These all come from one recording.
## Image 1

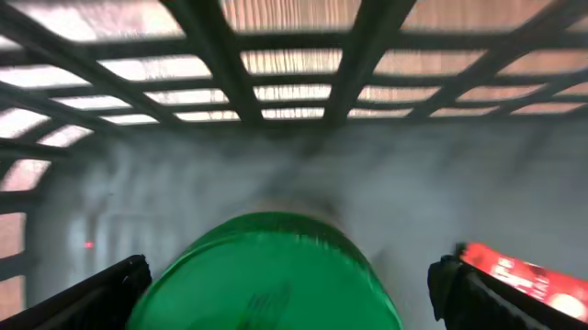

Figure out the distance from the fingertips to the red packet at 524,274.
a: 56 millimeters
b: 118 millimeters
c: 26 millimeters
b
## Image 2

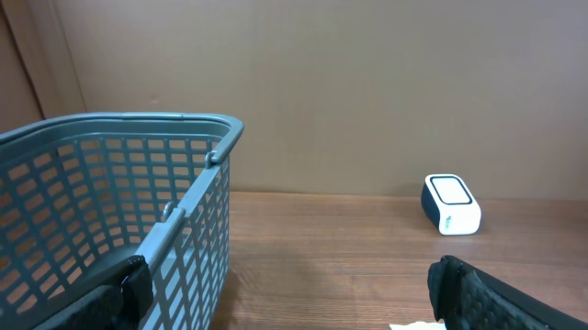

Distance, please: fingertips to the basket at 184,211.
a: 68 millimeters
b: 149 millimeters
b
